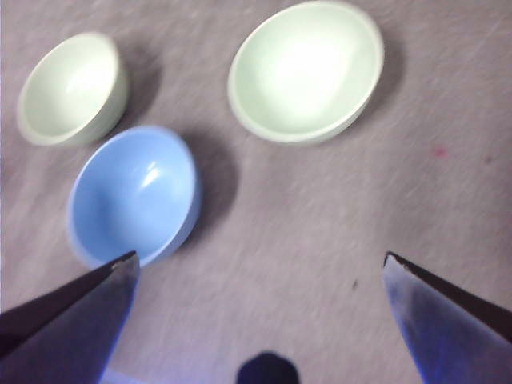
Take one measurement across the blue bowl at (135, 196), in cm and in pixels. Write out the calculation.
True size ≈ 13.7 cm
Edges: (69, 199), (201, 194)
Apparent size = √((201 - 69)² + (199 - 194)²) = 132 px
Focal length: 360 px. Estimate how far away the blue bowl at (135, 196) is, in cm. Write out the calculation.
Depth = focal length × true size / apparent size = 360 × 13.7 / 132 = 37.4 cm
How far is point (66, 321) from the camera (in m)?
0.085
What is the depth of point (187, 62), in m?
0.439
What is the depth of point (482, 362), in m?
0.081
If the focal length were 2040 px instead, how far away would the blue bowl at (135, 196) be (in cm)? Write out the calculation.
Depth = focal length × true size / apparent size = 2040 × 13.7 / 132 = 211.7 cm
